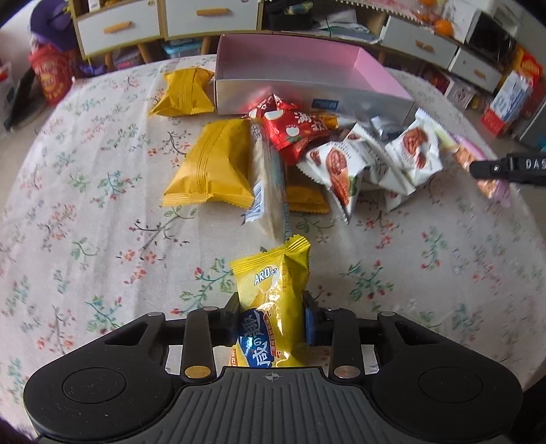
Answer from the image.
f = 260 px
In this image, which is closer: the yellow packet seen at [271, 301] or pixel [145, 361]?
pixel [145, 361]
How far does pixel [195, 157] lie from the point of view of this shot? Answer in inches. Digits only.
6.9
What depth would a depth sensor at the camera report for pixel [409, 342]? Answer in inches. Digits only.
3.0
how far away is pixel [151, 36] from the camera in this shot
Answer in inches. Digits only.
27.1
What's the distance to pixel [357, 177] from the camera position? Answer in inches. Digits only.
6.7
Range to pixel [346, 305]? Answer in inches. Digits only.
6.7
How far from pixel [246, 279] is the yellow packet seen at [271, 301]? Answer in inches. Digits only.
0.8
